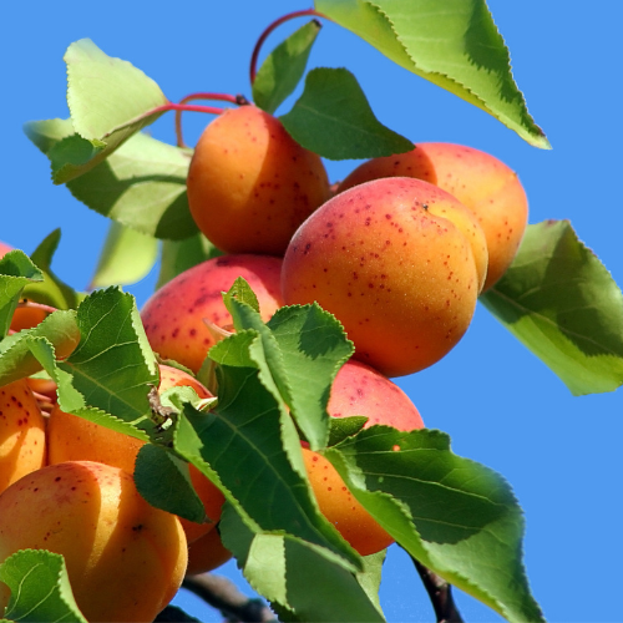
In this image, the depth of the red-blushed apricot at (391, 269) is roughly 33.8 centimeters.
The leaf stem at (271, 30) lies at roughly 42.6 centimeters from the camera.
The spot at pixel (153, 323) lies at roughly 37.6 centimeters from the camera.
The camera is separated from the dark green leaf at (141, 188) by 42.0 centimeters.
The distance from the leaf stem at (271, 30) to the red-blushed apricot at (391, 269) is 11.9 centimeters.
The image puts the spot at pixel (277, 148) at a depth of 38.7 centimeters.
From the dark green leaf at (141, 188) to the spot at pixel (233, 122) it is 4.4 centimeters.
